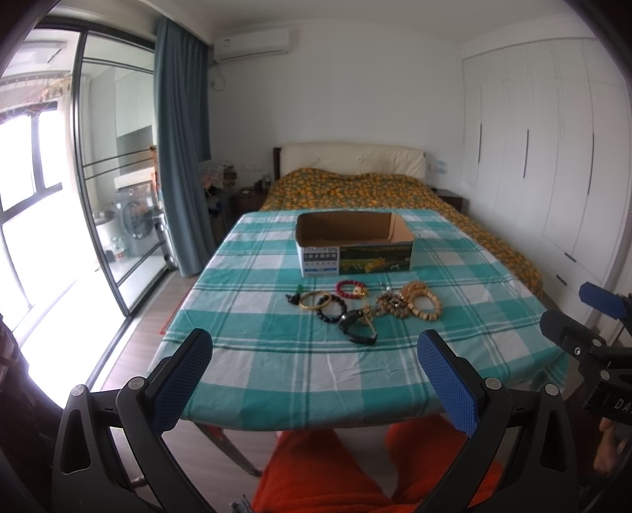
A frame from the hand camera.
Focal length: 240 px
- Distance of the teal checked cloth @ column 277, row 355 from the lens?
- 0.37 m
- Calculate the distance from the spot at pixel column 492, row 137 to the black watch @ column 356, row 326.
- 2.79 m
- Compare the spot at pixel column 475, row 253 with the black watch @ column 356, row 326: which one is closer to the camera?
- the black watch @ column 356, row 326
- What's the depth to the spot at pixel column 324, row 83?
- 2.17 m
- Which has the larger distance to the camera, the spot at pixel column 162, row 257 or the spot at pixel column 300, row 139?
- the spot at pixel column 300, row 139
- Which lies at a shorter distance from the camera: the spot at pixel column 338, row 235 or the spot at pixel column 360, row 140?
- the spot at pixel column 338, row 235
